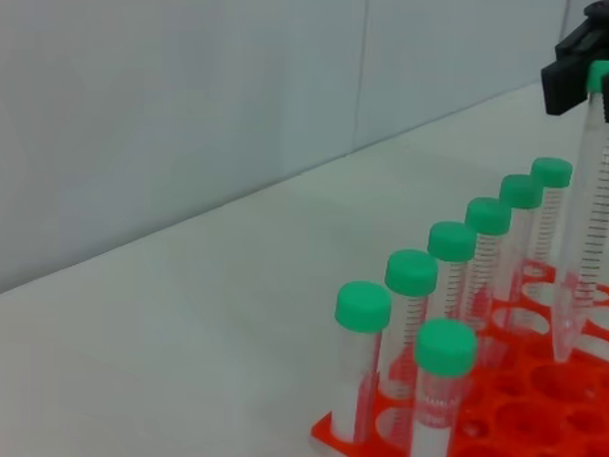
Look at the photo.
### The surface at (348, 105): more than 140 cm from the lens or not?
No.

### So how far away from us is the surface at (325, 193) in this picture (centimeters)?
66.6

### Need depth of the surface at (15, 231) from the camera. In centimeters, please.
51.1

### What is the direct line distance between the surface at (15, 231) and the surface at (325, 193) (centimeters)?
25.5

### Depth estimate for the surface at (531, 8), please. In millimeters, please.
893

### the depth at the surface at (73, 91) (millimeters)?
506

